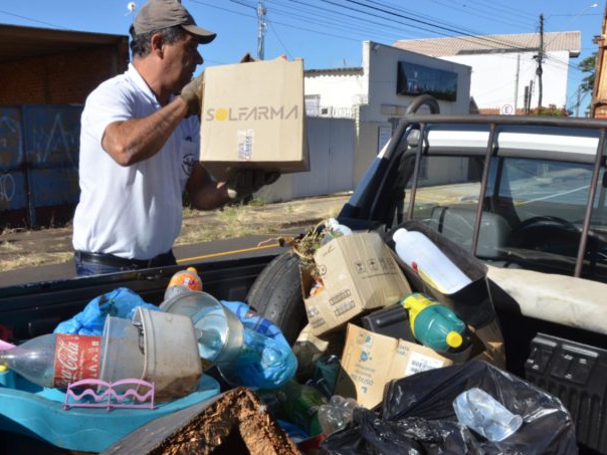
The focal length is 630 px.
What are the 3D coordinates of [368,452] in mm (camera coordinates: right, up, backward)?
(168, -584, -1644)

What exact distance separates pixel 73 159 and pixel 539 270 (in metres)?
12.3

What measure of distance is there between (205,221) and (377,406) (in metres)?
12.3

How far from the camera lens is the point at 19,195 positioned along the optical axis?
1254cm

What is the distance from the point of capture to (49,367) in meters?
1.71

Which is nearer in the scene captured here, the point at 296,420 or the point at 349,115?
the point at 296,420

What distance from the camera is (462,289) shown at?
6.97 feet

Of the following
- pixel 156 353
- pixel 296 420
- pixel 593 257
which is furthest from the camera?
pixel 593 257

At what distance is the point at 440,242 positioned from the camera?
242 centimetres

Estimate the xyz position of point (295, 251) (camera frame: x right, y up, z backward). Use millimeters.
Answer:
(-34, -108, -2820)

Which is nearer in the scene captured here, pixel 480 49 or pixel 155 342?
pixel 155 342

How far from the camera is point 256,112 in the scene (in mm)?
2665

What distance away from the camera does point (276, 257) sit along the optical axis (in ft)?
9.84

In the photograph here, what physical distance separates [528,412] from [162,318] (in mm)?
1084

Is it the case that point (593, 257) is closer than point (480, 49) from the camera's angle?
Yes

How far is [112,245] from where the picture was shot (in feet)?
9.48

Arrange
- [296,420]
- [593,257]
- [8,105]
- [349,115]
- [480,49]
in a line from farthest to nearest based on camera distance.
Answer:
[480,49] → [349,115] → [8,105] → [593,257] → [296,420]

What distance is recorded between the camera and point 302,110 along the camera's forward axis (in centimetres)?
259

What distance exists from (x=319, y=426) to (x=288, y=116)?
1.25 m

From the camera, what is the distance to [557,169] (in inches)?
103

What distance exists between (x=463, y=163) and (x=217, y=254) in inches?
310

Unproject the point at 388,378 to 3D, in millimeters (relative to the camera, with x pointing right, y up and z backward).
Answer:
(297, -528, -2220)

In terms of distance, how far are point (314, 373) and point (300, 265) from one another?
49 cm
